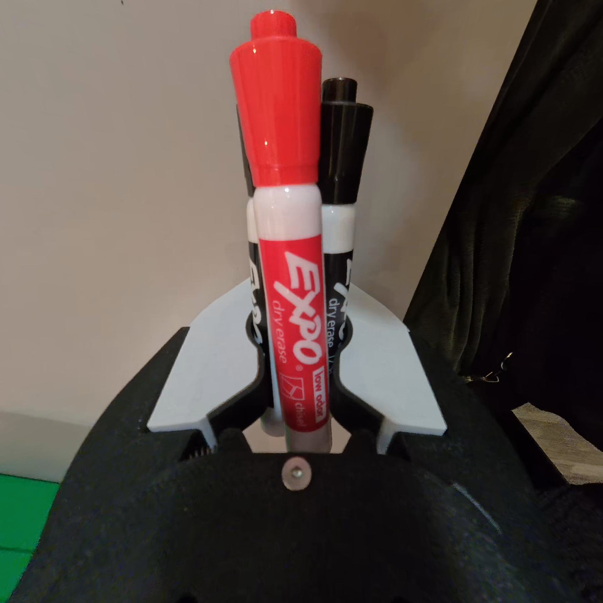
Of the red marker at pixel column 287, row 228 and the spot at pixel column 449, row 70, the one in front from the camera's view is the red marker at pixel column 287, row 228.
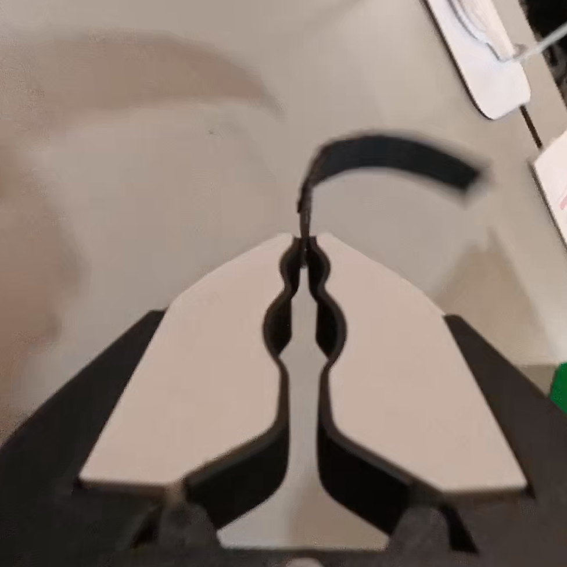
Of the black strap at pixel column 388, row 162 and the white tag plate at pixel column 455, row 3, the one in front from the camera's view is the black strap.
